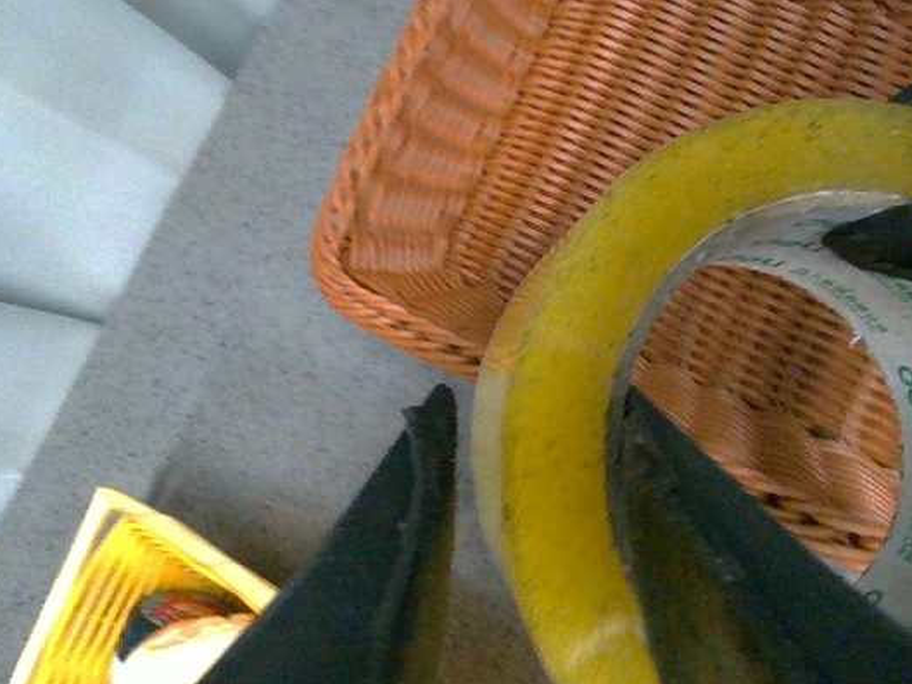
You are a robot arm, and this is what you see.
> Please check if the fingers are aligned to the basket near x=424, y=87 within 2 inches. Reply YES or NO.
YES
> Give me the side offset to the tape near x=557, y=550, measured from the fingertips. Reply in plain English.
It's 0.1 inches to the right.
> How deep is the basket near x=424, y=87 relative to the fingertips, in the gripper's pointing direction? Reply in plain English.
Roughly 8.7 inches.
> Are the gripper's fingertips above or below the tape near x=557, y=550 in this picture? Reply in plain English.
The gripper's fingertips appear above the tape near x=557, y=550 in the picture.
